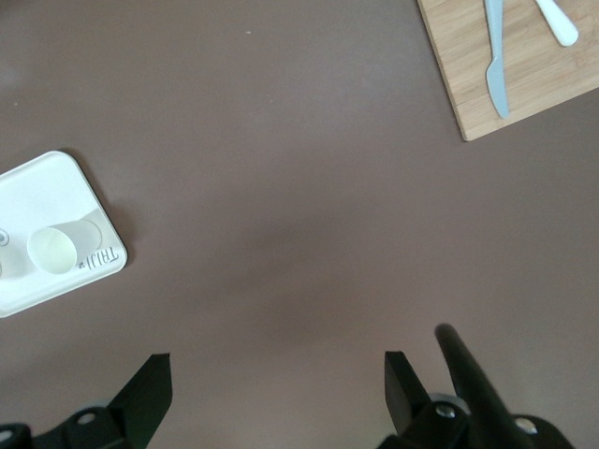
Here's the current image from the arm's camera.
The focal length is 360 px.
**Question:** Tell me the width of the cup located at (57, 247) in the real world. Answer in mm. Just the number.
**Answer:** 68

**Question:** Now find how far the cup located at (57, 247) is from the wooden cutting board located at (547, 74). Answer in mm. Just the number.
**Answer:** 754

